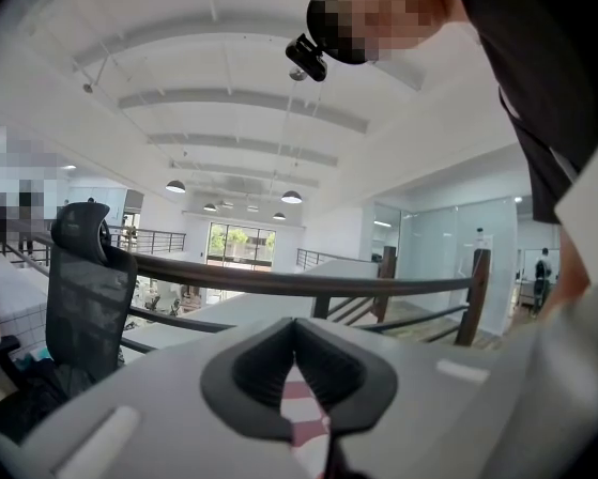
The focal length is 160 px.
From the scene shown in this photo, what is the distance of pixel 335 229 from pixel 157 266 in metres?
4.19

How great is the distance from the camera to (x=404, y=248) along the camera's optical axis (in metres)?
3.69

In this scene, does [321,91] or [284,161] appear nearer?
[321,91]

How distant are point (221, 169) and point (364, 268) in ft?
15.78

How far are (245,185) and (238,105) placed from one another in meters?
3.20

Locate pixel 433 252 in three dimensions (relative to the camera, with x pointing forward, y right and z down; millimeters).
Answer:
(3080, 3044, 302)

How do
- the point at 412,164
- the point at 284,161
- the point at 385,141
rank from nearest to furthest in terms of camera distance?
1. the point at 412,164
2. the point at 385,141
3. the point at 284,161

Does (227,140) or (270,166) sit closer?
(227,140)

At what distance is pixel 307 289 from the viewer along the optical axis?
1.812ft

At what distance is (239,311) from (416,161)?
3.17m

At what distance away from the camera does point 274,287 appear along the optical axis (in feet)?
1.74

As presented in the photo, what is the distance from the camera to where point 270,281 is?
1.729 feet

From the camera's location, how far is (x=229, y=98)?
219.7 centimetres

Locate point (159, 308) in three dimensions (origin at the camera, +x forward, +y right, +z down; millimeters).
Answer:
(4504, -5079, 2571)

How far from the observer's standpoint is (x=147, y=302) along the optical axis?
14.062 ft

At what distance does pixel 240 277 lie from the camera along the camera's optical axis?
0.51 m

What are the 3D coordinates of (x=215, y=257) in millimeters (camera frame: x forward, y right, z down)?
(5276, -2945, 632)

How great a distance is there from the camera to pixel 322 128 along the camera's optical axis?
9.876 ft

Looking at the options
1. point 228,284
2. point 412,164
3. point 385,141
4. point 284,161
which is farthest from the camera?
point 284,161

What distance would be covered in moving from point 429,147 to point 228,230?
5.72 meters

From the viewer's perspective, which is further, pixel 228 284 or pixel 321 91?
pixel 321 91

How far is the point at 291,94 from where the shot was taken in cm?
172.0

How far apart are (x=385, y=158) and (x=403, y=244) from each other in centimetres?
221.2
